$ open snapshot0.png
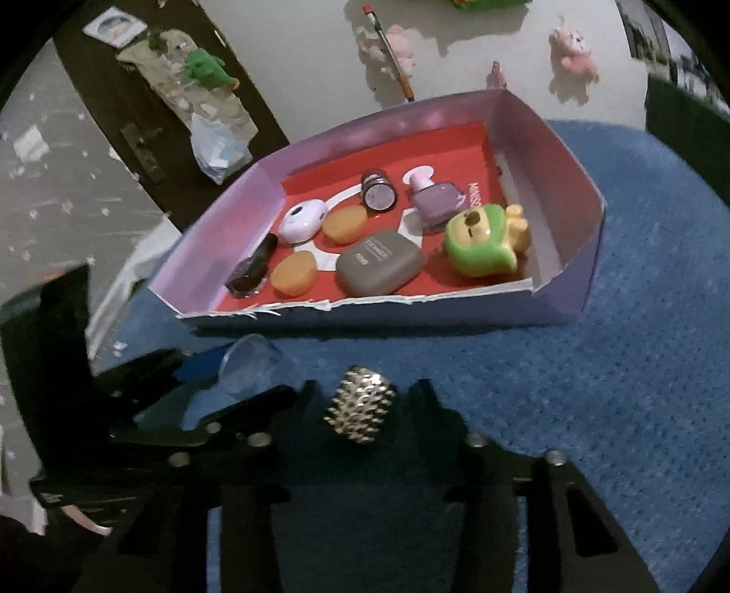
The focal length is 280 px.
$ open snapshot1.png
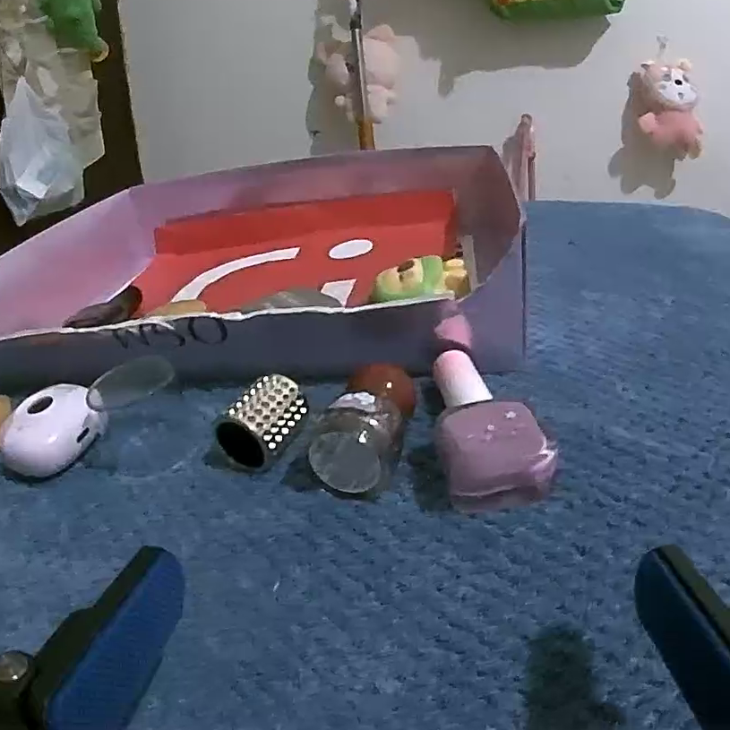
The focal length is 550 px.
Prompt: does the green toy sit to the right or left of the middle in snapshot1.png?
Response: Left.

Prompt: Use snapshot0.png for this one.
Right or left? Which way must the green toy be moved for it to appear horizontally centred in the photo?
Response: Left.

